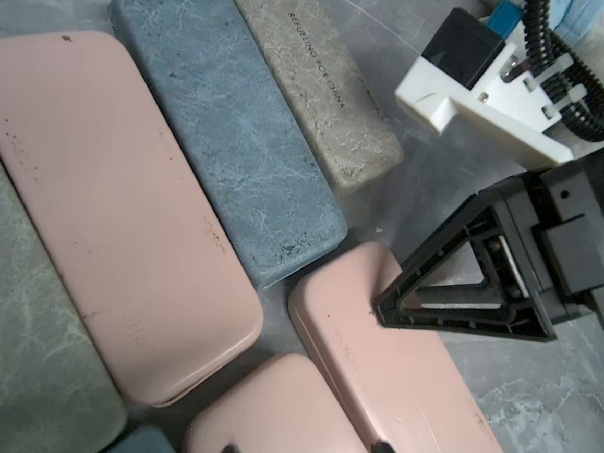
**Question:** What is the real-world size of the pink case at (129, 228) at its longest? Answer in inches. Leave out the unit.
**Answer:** 6.4

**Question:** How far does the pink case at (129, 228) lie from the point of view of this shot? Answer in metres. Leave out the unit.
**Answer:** 0.151

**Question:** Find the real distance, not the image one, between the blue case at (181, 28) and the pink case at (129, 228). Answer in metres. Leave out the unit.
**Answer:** 0.109

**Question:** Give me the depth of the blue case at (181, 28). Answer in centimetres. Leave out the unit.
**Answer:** 18.7

